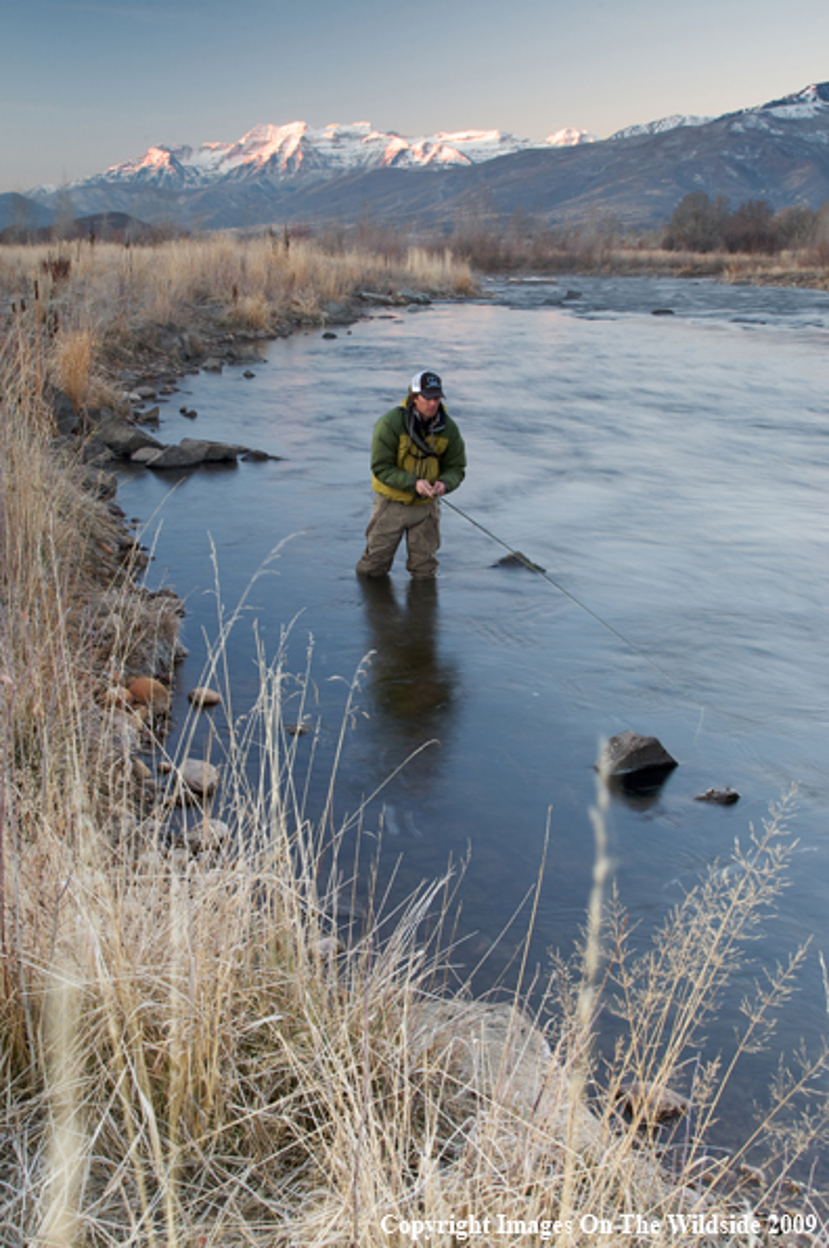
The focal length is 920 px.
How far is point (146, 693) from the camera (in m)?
4.53
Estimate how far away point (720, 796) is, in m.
4.08
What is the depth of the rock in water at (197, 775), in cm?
383.0
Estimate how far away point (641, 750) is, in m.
4.23
